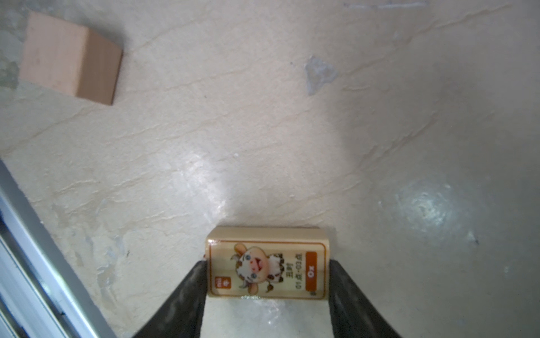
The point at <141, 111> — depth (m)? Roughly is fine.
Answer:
0.10 m
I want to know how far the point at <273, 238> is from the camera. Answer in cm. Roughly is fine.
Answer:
9 cm
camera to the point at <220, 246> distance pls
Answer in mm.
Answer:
88 mm
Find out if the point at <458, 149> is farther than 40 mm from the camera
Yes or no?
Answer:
yes
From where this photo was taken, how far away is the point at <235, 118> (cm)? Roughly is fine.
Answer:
10 cm
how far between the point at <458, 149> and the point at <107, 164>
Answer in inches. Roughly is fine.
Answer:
7 in
